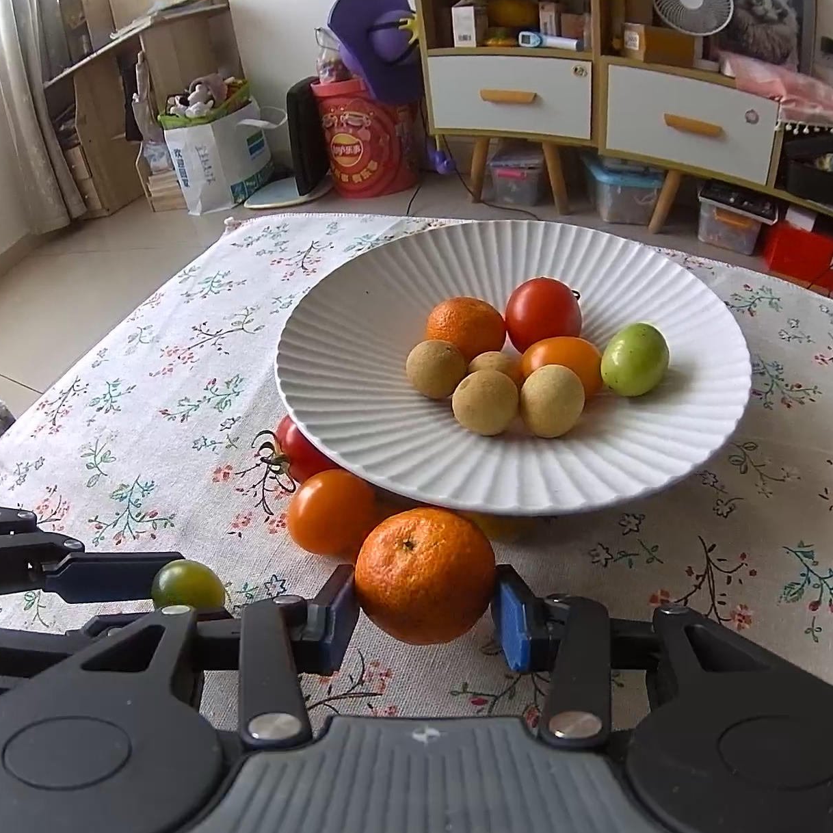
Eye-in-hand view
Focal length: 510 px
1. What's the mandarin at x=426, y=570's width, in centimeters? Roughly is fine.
4 cm
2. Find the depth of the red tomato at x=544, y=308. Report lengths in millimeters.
221 mm
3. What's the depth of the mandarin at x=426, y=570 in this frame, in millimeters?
124 mm
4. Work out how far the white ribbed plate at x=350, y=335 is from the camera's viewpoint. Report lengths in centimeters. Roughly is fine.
24 cm
